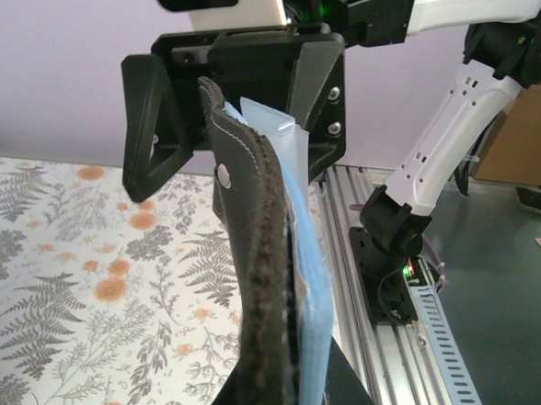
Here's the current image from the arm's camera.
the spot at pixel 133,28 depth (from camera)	27.5 in
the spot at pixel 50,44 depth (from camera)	28.0 in
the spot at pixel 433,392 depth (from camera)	18.9 in
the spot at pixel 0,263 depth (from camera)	22.3 in
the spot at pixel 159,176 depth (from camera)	7.6 in
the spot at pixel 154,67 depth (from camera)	7.7 in
